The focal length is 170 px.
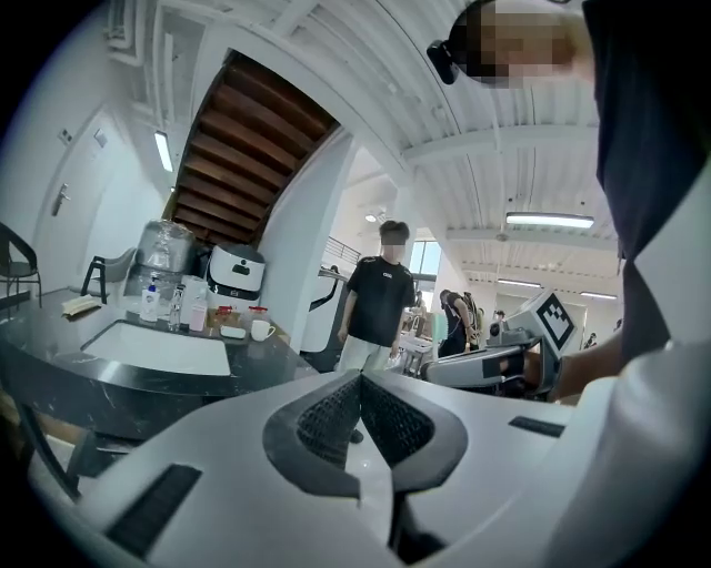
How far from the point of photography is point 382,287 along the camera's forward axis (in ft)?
4.02

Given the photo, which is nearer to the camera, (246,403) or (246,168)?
(246,403)

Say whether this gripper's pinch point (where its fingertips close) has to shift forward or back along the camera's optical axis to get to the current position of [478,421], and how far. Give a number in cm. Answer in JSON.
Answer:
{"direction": "back", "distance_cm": 5.7}

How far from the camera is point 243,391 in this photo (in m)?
0.32

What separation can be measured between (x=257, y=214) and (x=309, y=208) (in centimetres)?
106.1

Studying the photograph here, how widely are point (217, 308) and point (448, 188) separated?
2.98 m

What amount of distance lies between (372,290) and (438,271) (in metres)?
5.21

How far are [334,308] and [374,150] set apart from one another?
5.419ft

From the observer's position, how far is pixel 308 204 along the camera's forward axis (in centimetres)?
148.6

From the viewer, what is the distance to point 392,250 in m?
1.24

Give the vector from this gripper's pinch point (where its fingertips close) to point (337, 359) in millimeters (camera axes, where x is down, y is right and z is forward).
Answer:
(749, -219, 1573)

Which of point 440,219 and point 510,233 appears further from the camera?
point 440,219

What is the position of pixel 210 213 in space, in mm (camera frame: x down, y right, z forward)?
(-938, -1926, 1692)

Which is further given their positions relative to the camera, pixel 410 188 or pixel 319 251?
pixel 410 188

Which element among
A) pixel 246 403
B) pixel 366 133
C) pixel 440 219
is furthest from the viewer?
pixel 440 219

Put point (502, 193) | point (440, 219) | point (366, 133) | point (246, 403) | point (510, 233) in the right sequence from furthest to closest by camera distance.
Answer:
1. point (440, 219)
2. point (510, 233)
3. point (502, 193)
4. point (366, 133)
5. point (246, 403)

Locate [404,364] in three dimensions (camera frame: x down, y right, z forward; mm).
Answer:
(1325, 790, 2564)

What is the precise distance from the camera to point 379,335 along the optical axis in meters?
1.17

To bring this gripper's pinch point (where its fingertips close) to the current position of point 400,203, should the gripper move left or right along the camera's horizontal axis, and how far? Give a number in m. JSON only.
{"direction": "right", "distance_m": 0.501}

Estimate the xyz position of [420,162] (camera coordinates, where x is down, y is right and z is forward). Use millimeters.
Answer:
(-1331, 688, 1522)

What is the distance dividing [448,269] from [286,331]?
5.69 m

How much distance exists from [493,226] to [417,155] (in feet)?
6.29

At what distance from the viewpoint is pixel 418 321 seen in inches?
99.77

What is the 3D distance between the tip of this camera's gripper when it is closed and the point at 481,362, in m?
0.13

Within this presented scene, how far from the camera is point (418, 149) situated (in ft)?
4.75

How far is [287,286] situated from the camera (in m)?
1.34

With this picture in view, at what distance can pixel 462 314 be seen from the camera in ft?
4.85
